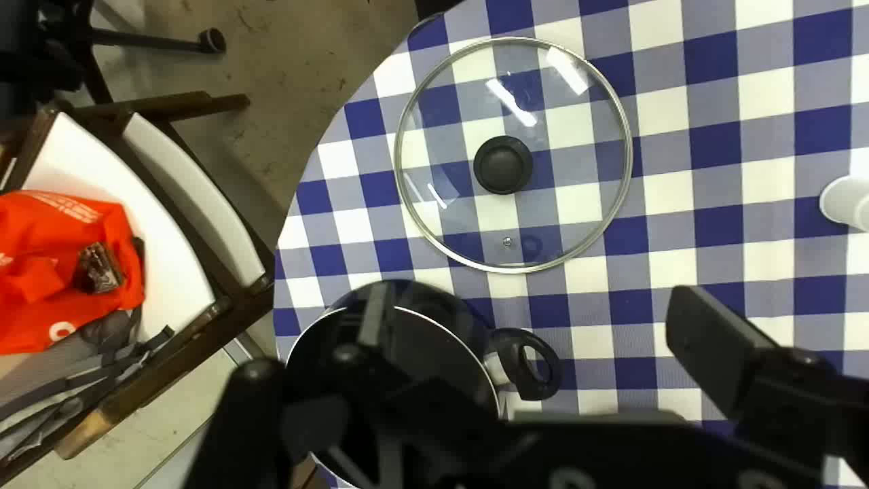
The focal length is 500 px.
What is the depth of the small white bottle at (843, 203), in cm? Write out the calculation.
Real size ≈ 4.4 cm
Edge pixels: (843, 176), (843, 223)
Size in the image = 223 - 176 = 47 px
Distance from the camera = focal length * real size / size in the image = 500 * 4.4 / 47 = 46.8 cm
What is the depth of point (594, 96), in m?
0.500
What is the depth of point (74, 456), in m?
0.846
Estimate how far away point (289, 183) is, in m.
1.460
